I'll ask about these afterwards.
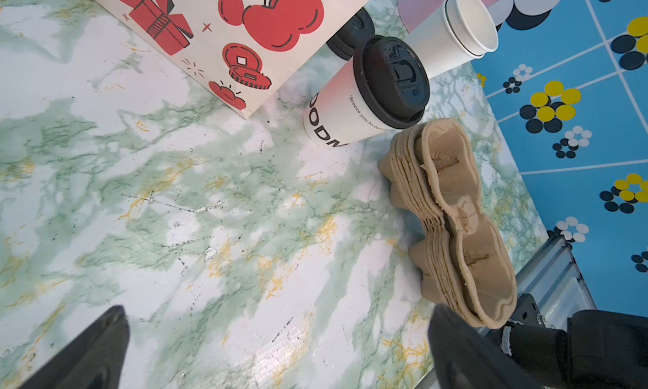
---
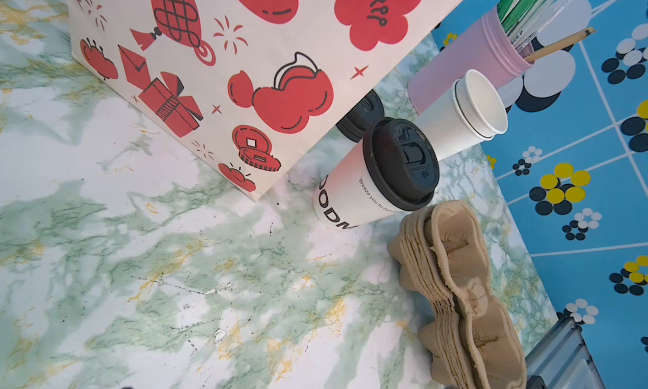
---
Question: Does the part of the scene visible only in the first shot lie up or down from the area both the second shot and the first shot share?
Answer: Down

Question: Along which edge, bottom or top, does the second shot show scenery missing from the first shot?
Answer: Top

